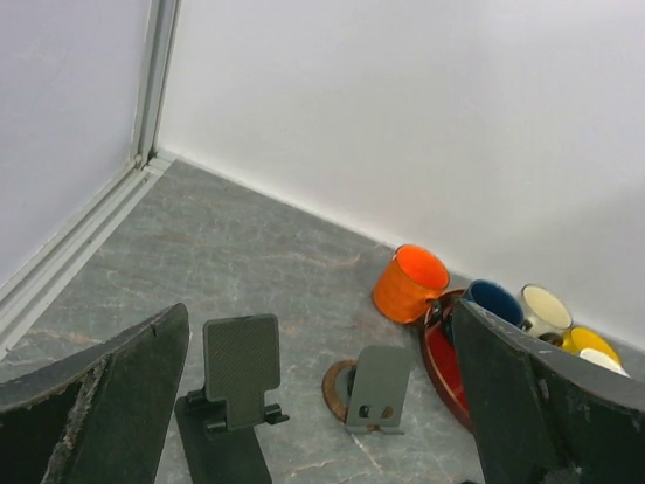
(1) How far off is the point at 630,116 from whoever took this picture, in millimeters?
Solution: The point at 630,116 appears at a camera distance of 668 mm.
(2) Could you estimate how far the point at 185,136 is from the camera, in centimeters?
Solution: The z-distance from the camera to the point at 185,136 is 78.1 cm.
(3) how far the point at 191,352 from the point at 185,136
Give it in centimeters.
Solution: Taking depth into account, the point at 191,352 and the point at 185,136 are 41.7 cm apart.
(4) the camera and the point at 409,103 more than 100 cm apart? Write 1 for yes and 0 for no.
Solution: 0
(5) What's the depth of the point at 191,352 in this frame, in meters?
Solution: The point at 191,352 appears at a camera distance of 0.508 m.
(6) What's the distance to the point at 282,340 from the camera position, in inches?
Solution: Relative to the camera, the point at 282,340 sits at a depth of 22.4 in.
